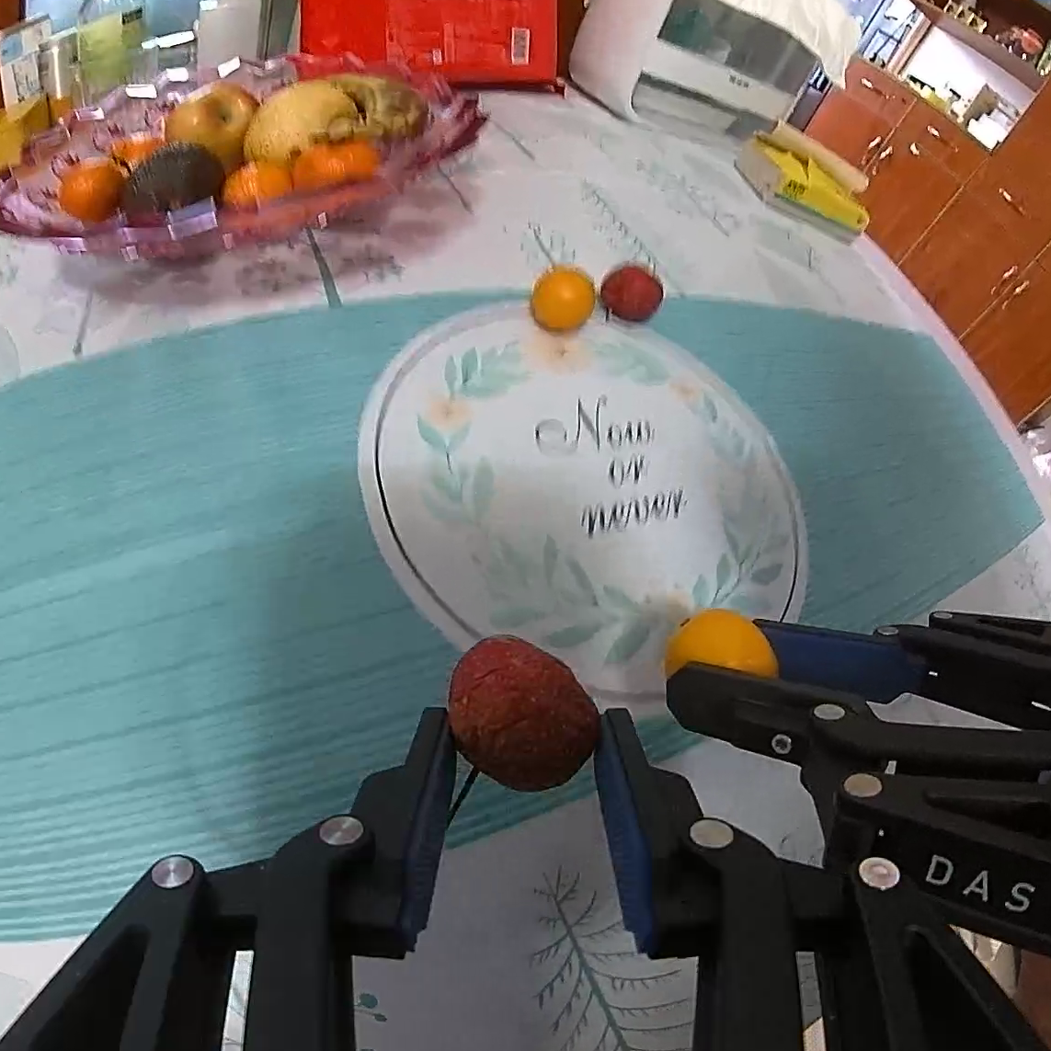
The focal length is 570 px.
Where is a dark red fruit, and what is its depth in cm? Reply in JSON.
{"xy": [524, 725], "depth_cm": 11.3}
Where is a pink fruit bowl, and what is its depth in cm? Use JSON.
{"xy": [225, 190], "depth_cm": 20.3}
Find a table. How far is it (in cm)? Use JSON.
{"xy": [59, 559], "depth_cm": 15.3}
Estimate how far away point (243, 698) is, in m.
0.156
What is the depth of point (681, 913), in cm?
6.7
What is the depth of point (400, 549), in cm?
19.0
